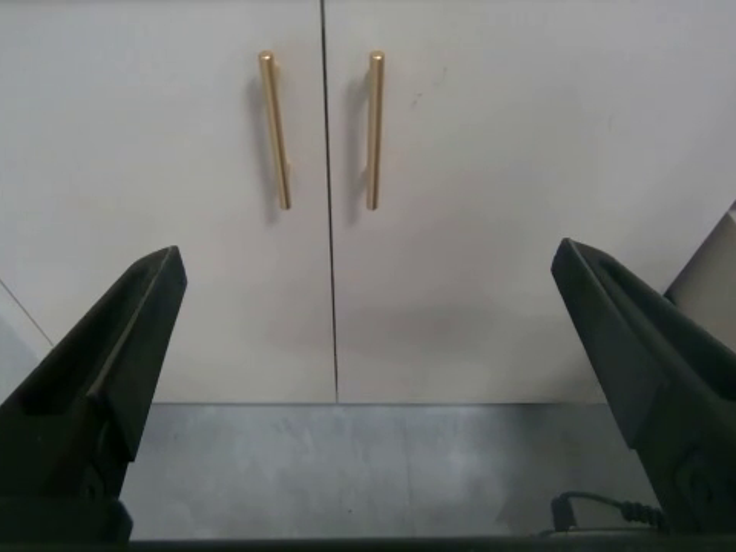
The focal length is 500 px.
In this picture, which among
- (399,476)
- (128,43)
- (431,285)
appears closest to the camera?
(128,43)

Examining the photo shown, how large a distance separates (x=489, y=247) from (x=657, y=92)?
0.657ft

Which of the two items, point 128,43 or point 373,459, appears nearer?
point 128,43

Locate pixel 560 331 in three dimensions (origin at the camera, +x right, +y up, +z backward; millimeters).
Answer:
(244, -71, -656)

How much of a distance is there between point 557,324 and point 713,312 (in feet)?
0.54

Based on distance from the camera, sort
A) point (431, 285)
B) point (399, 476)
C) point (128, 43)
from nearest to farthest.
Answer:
1. point (128, 43)
2. point (431, 285)
3. point (399, 476)

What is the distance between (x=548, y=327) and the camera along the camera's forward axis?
652 mm

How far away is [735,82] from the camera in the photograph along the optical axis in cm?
41.4

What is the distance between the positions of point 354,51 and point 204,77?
115 millimetres

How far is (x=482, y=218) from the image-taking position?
514 millimetres

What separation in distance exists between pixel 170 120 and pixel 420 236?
264mm

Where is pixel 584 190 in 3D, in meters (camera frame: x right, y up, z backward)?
(0.206, 0.081, -0.493)

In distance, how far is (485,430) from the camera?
0.86m

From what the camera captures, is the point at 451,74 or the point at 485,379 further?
the point at 485,379

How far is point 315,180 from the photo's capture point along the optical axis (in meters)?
0.46

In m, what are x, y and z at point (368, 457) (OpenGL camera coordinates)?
(0.002, -0.298, -0.825)

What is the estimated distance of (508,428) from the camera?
86.7 cm

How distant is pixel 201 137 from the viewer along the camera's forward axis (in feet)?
1.36

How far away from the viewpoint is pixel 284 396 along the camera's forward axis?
0.78 metres

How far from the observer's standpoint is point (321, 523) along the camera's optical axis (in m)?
0.77

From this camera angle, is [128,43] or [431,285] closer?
[128,43]

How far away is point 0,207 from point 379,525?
660mm

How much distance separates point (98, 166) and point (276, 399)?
1.559 feet
